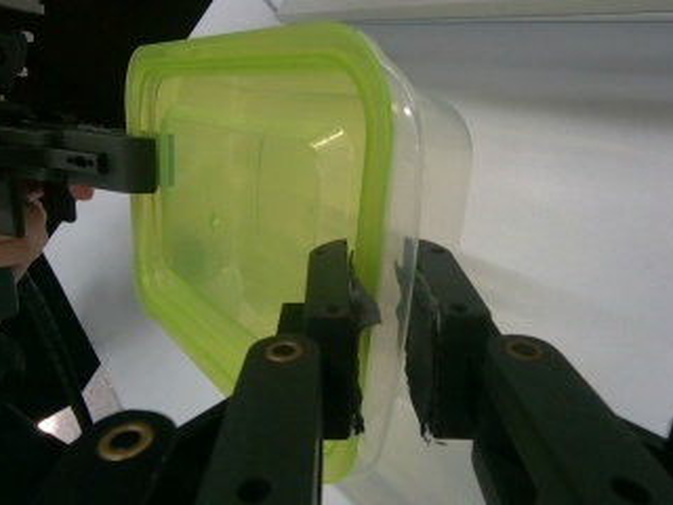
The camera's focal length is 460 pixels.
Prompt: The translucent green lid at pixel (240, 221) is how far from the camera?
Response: 18 centimetres.

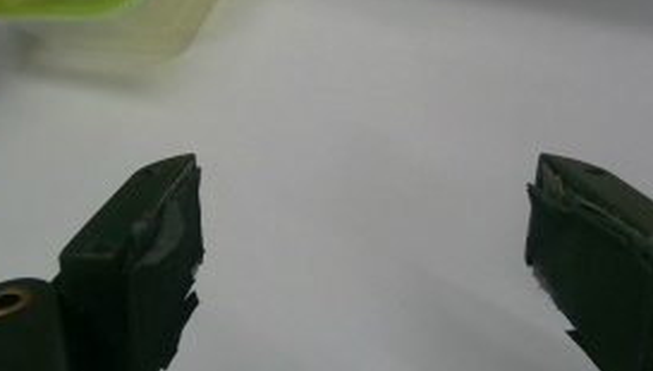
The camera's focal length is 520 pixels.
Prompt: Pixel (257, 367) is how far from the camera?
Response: 18 centimetres.

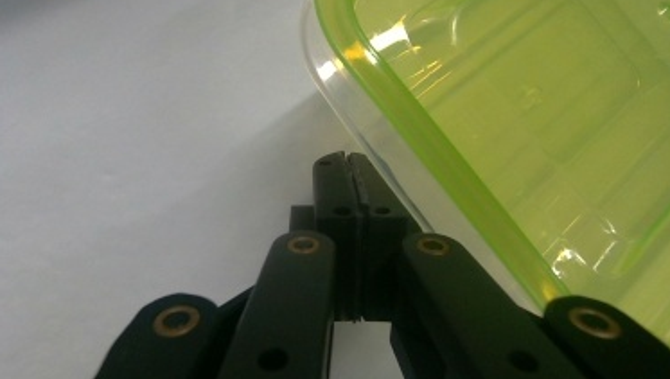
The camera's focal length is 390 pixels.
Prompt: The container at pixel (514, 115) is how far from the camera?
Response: 13 centimetres.

